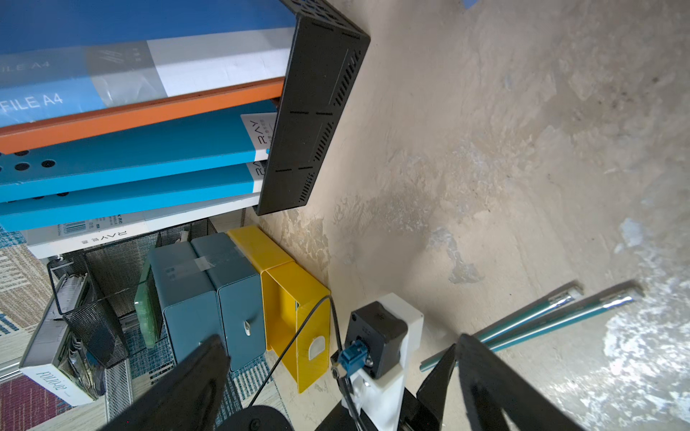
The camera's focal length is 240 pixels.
I'd like to know which is nearer the camera: pixel (93,363) or pixel (437,172).
Pixel (437,172) is the nearer one.
Estimate the real-world distance between pixel (437,172) and pixel (434,105). Round it.
approx 6 cm
Could you work out the distance between pixel (244,41) and pixel (93,363)? Round it.
That's roughly 76 cm.
Of the two, pixel (331,139) and pixel (244,41), which is closest to the camera?
Pixel (244,41).
What's the camera depth reading for pixel (114,195)? Round it.
About 24 cm from the camera.
depth from camera for pixel (434,105)
Round it.
Estimated at 23 cm.
